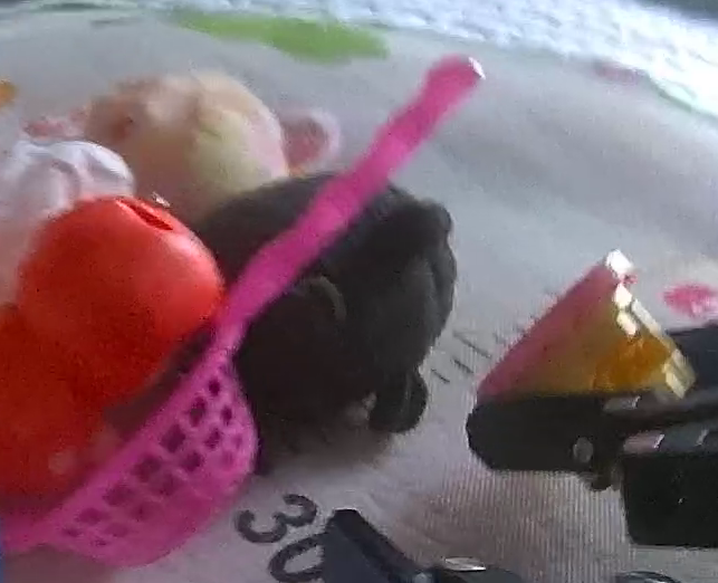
<question>Please determine how far apart the long handle @ x=145, y=470 and the orange-red round plastic toy @ x=112, y=303 are.</question>
<answer>0.037 meters</answer>
<question>Let me know the depth of the spot at pixel x=456, y=185.</question>
<answer>0.393 meters</answer>
<question>Range to the orange-red round plastic toy @ x=112, y=303?</question>
<answer>0.171 meters</answer>
<question>Which is closest to the camera between the spot at pixel x=608, y=82 and the long handle @ x=145, y=470?</question>
<answer>the long handle @ x=145, y=470</answer>
<question>need distance the spot at pixel x=277, y=372 to the spot at pixel x=162, y=304</question>
<answer>0.047 meters</answer>
<question>I'm trying to tell which is farther from the camera, the spot at pixel x=277, y=372 or the spot at pixel x=197, y=196.</question>
<answer>the spot at pixel x=197, y=196</answer>
<question>Distance of the spot at pixel x=197, y=196 relative to the spot at pixel x=106, y=284?</question>
<answer>0.114 meters</answer>
